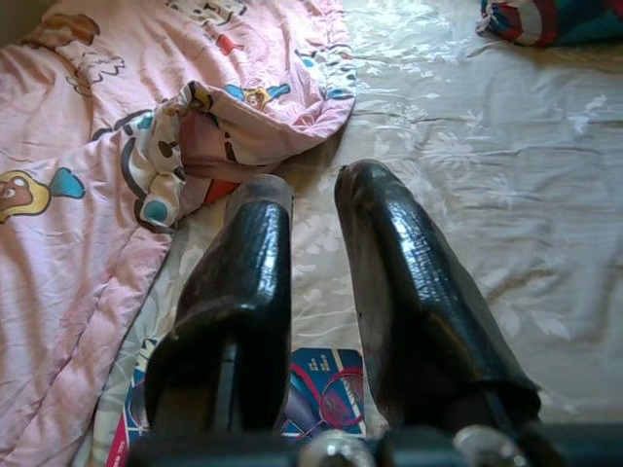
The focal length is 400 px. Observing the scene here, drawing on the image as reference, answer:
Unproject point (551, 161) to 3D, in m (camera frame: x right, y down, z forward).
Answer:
(0.374, -0.103, 0.603)

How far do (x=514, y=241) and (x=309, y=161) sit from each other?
29.7cm

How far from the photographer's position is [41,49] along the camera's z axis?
0.732 m

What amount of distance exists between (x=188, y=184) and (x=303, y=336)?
23.0 cm

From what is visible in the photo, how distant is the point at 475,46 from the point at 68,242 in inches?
33.83

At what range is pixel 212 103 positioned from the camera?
1.536 feet

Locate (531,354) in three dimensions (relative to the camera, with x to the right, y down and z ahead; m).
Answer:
(0.224, 0.128, 0.392)

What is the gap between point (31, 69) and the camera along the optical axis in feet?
2.238

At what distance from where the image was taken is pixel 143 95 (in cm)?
63.9

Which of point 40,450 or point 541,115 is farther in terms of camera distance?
point 541,115

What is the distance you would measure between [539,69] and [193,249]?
0.769 metres

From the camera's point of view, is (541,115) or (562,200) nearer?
(562,200)

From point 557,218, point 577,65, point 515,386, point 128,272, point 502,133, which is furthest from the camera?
point 577,65

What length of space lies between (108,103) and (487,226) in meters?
0.585

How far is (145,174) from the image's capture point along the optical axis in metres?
0.456

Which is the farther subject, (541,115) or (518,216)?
(541,115)

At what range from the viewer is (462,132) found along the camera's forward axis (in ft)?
2.120

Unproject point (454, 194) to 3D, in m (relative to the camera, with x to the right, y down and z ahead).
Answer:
(0.201, -0.048, 0.548)

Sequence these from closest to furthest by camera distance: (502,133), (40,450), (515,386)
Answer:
(515,386)
(40,450)
(502,133)

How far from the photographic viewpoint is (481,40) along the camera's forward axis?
864mm

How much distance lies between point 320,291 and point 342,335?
0.056 m

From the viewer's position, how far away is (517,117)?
682 millimetres

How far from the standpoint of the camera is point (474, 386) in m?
0.068
